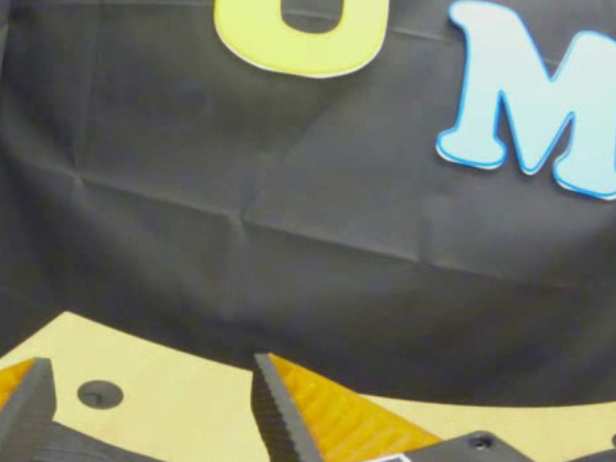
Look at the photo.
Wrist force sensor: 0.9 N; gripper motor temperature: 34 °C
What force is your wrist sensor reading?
0.9 N
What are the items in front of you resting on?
They are on a creased black sheet, with a pale yellow surface showing at its edge.
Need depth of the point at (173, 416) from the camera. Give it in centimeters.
49.4cm
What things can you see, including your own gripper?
A yellow letter shape, a blue letter M, a black sheet, a pale yellow surface, gripper fingers
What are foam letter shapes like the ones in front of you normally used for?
Learning letters and spelling
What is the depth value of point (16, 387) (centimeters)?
9.4cm
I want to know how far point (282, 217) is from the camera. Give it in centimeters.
73.6cm
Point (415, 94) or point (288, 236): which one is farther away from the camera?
Point (288, 236)
